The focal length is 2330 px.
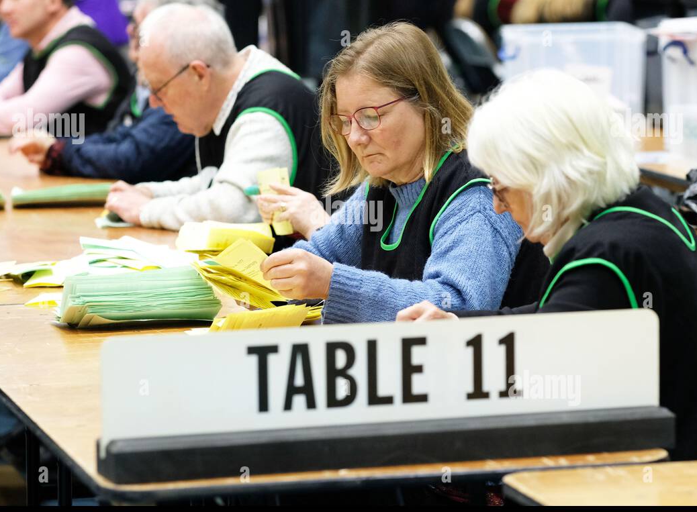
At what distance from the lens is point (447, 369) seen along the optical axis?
3.53m

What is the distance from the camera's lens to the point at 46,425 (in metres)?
3.83

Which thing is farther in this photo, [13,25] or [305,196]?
[13,25]

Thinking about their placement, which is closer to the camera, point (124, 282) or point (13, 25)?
point (124, 282)

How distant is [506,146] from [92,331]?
138 cm

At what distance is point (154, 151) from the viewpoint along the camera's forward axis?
8202 mm

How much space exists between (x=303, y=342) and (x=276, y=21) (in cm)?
1120

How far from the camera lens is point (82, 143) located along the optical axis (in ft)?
28.2

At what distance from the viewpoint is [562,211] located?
12.9ft

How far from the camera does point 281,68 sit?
710 cm

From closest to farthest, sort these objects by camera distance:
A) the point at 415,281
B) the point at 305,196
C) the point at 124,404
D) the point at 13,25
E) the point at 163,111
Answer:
the point at 124,404
the point at 415,281
the point at 305,196
the point at 163,111
the point at 13,25

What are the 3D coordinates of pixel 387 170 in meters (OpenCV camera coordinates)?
(0.08, -0.19, 5.07)

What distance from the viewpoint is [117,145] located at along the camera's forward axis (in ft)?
27.3

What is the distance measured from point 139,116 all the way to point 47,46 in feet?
3.82

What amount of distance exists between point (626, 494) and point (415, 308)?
785 mm

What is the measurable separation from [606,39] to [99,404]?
6059 millimetres

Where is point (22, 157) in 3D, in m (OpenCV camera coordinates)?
(-1.33, -0.40, 9.51)

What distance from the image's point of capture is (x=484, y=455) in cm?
353

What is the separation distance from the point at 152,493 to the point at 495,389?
583mm

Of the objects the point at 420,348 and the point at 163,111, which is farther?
the point at 163,111

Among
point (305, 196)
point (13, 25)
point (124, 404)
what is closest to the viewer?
point (124, 404)

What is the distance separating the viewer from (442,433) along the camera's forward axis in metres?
3.49

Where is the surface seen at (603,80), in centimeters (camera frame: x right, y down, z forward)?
(107, -74, 976)
